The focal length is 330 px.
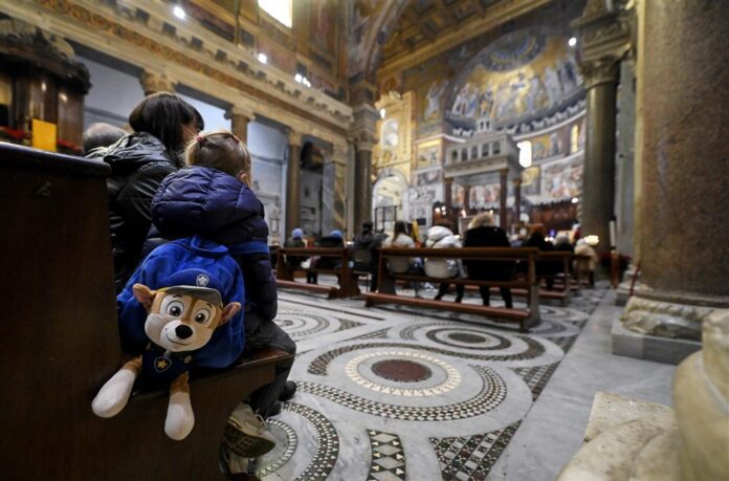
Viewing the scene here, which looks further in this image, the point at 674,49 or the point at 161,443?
the point at 674,49

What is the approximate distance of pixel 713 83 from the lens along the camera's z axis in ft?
7.29

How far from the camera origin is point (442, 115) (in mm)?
24031

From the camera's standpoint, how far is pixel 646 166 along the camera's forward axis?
266 cm

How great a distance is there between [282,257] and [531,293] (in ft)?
15.5

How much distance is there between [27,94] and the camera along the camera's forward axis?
632 cm

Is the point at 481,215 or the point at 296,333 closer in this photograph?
the point at 296,333

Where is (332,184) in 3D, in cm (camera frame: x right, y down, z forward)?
(-136, -236, 1384)

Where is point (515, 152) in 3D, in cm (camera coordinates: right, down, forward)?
(854, -496, 1836)

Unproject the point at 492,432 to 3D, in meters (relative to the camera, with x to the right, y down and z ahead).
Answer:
(0.59, 0.88, 1.50)

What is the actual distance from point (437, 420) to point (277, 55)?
43.0ft

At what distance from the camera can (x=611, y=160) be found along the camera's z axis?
8.40 metres

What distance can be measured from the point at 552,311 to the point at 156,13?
440 inches

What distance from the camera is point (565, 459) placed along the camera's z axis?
1282 millimetres

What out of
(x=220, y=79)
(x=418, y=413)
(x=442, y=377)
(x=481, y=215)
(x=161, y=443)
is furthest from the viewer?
(x=220, y=79)

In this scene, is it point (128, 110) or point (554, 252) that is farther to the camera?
point (128, 110)

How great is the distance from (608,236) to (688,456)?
9.78 m

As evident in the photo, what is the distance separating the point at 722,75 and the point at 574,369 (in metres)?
2.22

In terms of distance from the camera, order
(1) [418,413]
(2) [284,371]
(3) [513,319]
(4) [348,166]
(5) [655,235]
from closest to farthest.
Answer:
(2) [284,371] < (1) [418,413] < (5) [655,235] < (3) [513,319] < (4) [348,166]

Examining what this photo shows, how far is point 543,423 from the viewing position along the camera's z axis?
1562mm

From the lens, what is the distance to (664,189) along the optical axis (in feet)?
8.04

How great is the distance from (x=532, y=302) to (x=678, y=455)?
3.36 meters

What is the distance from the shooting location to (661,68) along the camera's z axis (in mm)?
2482
